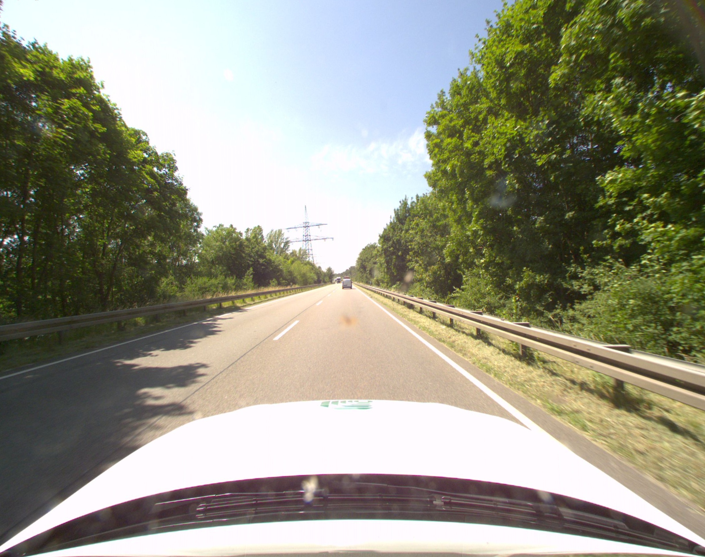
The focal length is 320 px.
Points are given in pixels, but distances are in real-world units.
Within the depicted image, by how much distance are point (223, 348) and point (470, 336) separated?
19.2 ft

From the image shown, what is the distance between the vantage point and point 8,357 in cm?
640

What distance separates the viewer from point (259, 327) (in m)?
10.5

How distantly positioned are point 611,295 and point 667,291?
88cm

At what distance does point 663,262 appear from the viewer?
6435 millimetres

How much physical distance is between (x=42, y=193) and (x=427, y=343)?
42.4 feet

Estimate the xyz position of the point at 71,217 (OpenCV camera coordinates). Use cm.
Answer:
(-1052, -224, 1164)

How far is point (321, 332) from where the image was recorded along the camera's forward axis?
9.53 meters

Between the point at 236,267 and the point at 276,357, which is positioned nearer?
the point at 276,357

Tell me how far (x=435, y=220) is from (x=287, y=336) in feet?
61.6

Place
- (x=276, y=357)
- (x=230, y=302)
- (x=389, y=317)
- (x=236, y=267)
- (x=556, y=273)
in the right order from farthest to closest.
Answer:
(x=236, y=267), (x=230, y=302), (x=389, y=317), (x=556, y=273), (x=276, y=357)

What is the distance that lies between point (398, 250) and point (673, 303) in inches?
1380

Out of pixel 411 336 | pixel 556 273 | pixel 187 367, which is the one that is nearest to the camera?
pixel 187 367

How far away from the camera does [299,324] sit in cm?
1102

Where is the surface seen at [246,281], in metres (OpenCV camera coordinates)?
(-13.01, 0.37, 38.69)

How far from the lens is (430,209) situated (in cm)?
2496

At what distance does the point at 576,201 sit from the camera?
10.8m

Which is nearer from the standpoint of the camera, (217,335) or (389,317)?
(217,335)

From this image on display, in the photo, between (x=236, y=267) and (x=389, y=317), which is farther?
(x=236, y=267)

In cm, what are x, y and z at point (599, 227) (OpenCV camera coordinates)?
(694, -141, 931)

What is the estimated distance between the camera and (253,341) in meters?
8.01

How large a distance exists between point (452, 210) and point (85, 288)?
17.2m

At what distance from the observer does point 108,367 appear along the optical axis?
18.6ft
